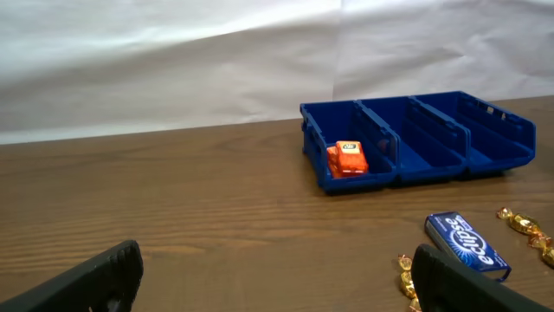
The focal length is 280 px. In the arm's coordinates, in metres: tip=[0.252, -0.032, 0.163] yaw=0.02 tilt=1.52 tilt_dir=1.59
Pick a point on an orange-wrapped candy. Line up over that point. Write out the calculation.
Orange-wrapped candy: at (344, 154)
Where the gripper would land: below the image
Error right in the image ≈ 0.082 m
Error up in the image ≈ 0.284 m
Image right, in the arm's axes = (cos(yaw), sin(yaw)) = (cos(0.02), sin(0.02)) = (1.000, 0.020)
Image up, in the arm's axes = (-sin(yaw), cos(yaw)) = (-0.020, 1.000)
Move = error right × image right + error up × image up = 0.082 × (1.000, 0.020) + 0.284 × (-0.020, 1.000) = (0.076, 0.286) m
Goal = tip + move = (0.252, -0.032) + (0.076, 0.286) = (0.328, 0.254) m
Distance to move = √(0.076² + 0.286²) = 0.296 m
Lined up to begin with (within 0.02 m)? 0.296 ≥ 0.02, so no
